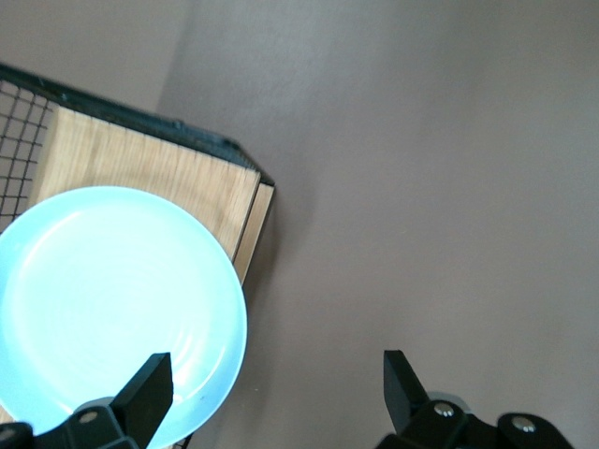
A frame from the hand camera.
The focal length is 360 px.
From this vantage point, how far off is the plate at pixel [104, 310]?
25.4 centimeters
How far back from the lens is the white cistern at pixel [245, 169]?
no white cistern visible
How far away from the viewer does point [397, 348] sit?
42.9 centimeters
